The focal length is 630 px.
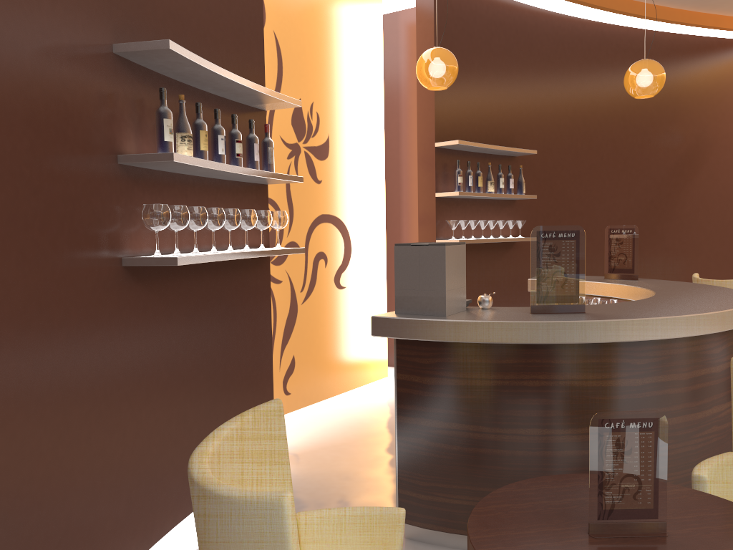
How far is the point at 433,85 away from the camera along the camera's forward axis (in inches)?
174

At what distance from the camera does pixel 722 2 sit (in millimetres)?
7147

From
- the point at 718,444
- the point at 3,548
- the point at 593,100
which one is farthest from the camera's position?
the point at 593,100

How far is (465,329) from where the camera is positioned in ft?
9.25

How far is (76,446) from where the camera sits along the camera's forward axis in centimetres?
232

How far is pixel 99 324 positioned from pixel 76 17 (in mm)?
1146

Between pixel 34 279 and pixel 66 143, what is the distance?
1.70ft

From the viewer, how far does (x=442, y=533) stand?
9.89 feet

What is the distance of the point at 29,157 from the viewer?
6.77 ft

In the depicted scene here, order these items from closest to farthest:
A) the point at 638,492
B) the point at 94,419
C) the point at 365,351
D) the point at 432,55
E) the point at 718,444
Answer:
the point at 638,492 → the point at 94,419 → the point at 718,444 → the point at 432,55 → the point at 365,351

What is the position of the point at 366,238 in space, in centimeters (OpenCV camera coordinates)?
(0, -35, 615)

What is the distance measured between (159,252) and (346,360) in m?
3.45

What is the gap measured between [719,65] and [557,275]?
6.47 m

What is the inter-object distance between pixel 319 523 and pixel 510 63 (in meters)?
5.61

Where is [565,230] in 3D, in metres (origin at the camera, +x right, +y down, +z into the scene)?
(0.94, -0.21, 2.98)

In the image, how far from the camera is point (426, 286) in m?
3.00

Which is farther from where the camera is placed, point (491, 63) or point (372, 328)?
point (491, 63)

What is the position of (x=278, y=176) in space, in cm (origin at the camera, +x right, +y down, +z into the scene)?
(-49, -55, 353)

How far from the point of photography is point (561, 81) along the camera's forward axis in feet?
22.6

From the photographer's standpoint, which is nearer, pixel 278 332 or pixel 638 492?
pixel 638 492

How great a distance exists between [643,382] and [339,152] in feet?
11.9

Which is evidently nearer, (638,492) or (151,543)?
(638,492)

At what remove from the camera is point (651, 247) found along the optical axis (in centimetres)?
765
